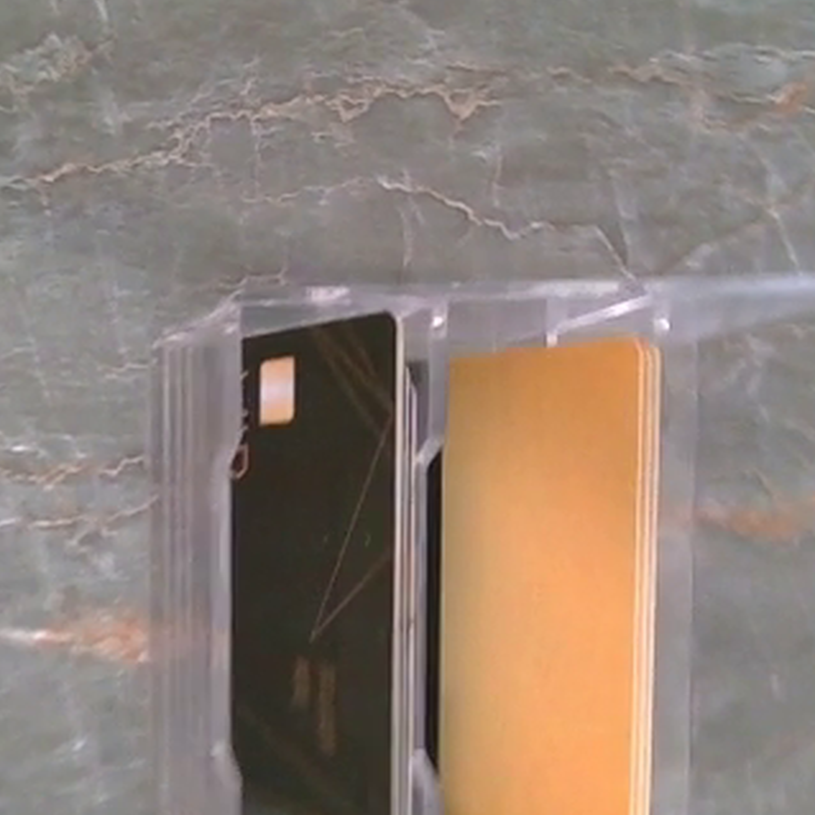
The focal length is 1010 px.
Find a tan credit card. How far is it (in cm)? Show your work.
Location: (553, 425)
Endpoints: (441, 613), (653, 619)
Size in pixels = sqrt((653 - 441)^2 + (619 - 613)^2) = 212 px
Physical size: about 3.5 cm
Distance from the camera = focal length * physical size / size in pixels = 1010 * 3.5 / 212 = 16.7 cm
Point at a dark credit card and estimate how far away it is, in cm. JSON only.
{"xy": [325, 387], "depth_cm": 17.0}
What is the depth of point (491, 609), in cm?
16.6
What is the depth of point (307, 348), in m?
0.172
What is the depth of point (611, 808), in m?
0.153
